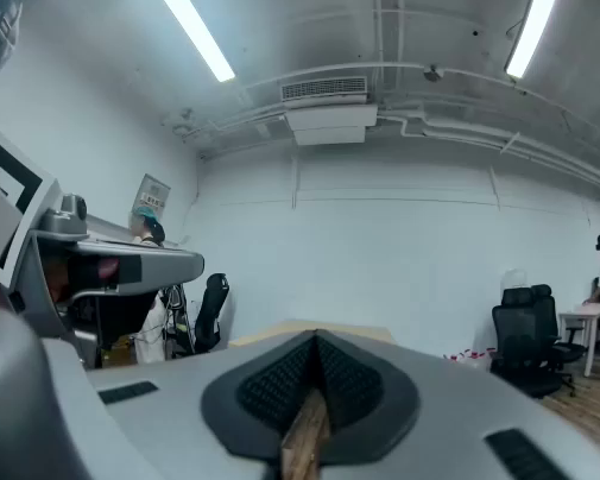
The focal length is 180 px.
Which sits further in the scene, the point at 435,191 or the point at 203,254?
the point at 203,254

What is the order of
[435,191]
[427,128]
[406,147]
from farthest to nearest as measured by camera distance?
[406,147] → [435,191] → [427,128]

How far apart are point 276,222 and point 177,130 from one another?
1.79m

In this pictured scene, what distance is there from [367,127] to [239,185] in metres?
1.67

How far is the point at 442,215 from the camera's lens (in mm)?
1451

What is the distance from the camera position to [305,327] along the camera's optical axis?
1.26 metres

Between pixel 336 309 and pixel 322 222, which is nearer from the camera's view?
pixel 336 309

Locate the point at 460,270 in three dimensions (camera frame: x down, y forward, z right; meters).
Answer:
(0.278, 1.272, 1.476)

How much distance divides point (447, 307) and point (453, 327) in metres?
0.20

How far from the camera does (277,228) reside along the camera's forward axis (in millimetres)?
1882

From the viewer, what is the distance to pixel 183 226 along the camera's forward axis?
7.227ft

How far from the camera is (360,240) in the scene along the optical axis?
161.6 centimetres

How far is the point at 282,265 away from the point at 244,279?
44.8cm

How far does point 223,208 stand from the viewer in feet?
7.11

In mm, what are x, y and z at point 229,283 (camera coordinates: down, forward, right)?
(465, 1863, -763)

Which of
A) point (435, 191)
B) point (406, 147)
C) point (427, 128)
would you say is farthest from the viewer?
point (406, 147)

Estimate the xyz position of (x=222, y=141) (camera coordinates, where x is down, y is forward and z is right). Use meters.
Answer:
(-1.320, 2.186, -1.060)

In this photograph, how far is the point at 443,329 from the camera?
1182 mm

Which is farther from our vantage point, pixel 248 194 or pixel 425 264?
pixel 248 194

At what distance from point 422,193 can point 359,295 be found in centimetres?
122.7

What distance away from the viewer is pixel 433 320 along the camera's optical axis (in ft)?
4.06

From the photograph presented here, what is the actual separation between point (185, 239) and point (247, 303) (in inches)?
49.53

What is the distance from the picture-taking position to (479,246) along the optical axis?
1260 mm
